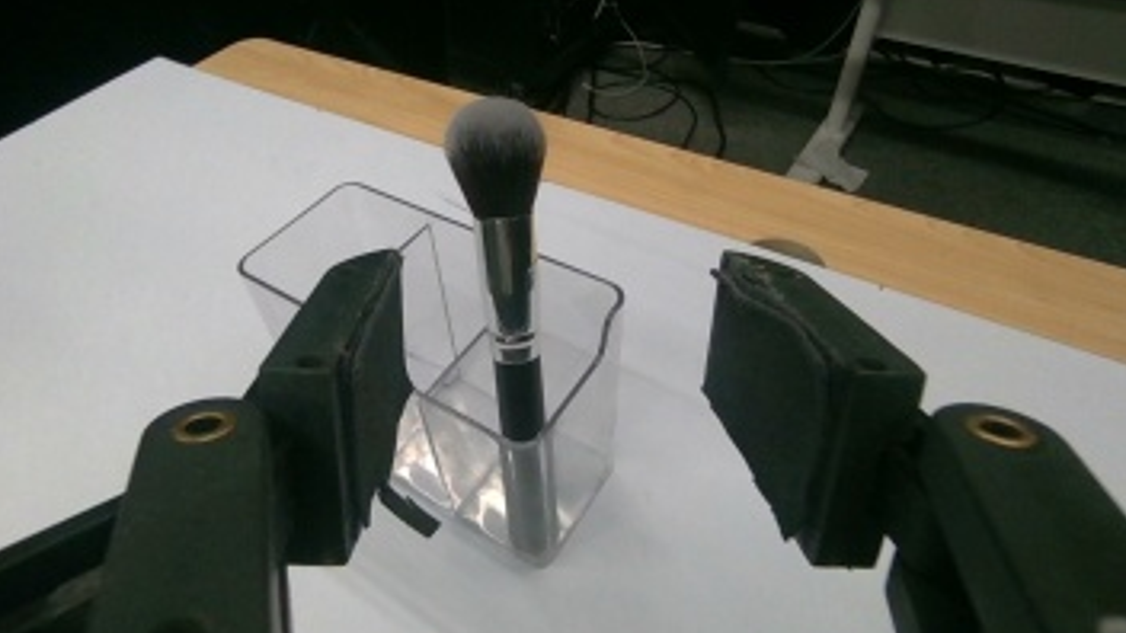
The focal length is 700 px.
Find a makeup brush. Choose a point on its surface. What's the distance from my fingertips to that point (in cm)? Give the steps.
Where the fingertips would meet: pixel (559, 331), depth ≈ 11.2 cm
Makeup brush: pixel (494, 139), depth ≈ 21.2 cm
Ahead = object depth − fingertip depth = 21.2 − 11.2 = 10.0 cm
Right of the fingertips ≈ -1.2 cm
Down from the fingertips ≈ -5.3 cm
Distance = √(ahead² + right² + down²) = √(10.0² + (-1.2)² + (-5.3)²) = 11.4 cm
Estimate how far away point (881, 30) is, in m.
1.41
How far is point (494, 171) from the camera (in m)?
0.21
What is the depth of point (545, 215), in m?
0.41
